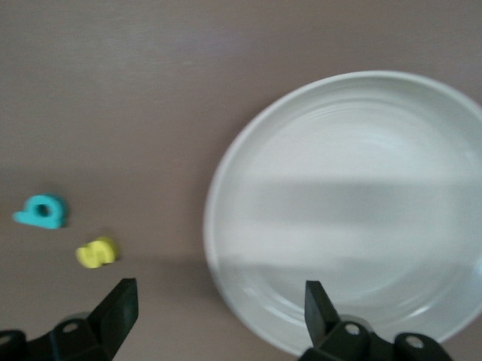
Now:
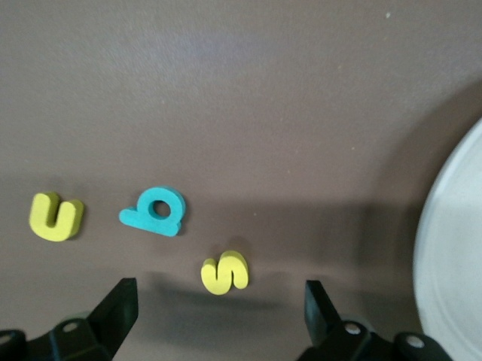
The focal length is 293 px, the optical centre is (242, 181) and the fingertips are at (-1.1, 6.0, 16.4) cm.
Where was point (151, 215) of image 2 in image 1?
[36, 214]
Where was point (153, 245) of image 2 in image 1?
[39, 235]
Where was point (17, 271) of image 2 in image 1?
out of view
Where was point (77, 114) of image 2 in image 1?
out of view
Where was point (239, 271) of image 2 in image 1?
[107, 251]
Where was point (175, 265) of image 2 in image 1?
[58, 248]
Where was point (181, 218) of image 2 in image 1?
[60, 216]
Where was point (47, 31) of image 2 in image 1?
out of view
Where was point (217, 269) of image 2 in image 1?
[90, 250]
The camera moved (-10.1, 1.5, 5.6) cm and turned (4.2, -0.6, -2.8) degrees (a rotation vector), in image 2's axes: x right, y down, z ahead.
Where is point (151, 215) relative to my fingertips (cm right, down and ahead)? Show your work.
Match in image 1: (36, 214)
Lens distortion: small
With the camera's turn undone = (36, 214) rotated by (-4.2, 0.6, 2.8) degrees = (37, 226)
Shift in x = 37 - 151 = -114 px
Pixels from centre = 37 - 242 = -205 px
Depth = (focal length * move right - pixels from centre * move ahead) / shift = (293 * (-10.1) - (-205) * 5.6) / (-114) = (-2959.3 - (-1148)) / (-114) = -1811.3 / (-114) = 15.9 cm
Right of the camera = (x - centre x) * depth / focal length = (151 - 242) * 15.9 / 293 = -4.9 cm
Down from the camera = (y - centre y) * depth / focal length = (215 - 181) * 15.9 / 293 = 1.8 cm
From the fingertips = (right, down, depth) - fingertips = (-4.9, 1.8, 15.9) - (-1.1, 6.0, 16.4) = (-3.8, -4.2, -0.5) cm
Would closing now pinch that exact spot? no
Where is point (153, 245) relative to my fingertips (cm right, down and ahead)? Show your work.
Match in image 1: (39, 235)
Lens distortion: small
With the camera's turn undone = (39, 235) rotated by (-4.2, 0.6, 2.8) degrees = (38, 247)
Shift in x = 38 - 153 = -115 px
Pixels from centre = 38 - 242 = -204 px
Depth = (focal length * move right - pixels from centre * move ahead) / shift = (293 * (-10.1) - (-204) * 5.6) / (-115) = (-2959.3 - (-1142.4)) / (-115) = -1816.9 / (-115) = 15.8 cm
Right of the camera = (x - centre x) * depth / focal length = (153 - 242) * 15.8 / 293 = -4.8 cm
Down from the camera = (y - centre y) * depth / focal length = (245 - 181) * 15.8 / 293 = 3.5 cm
From the fingertips = (right, down, depth) - fingertips = (-4.8, 3.5, 15.8) - (-1.1, 6.0, 16.4) = (-3.7, -2.5, -0.6) cm
Would closing now pinch that exact spot? no
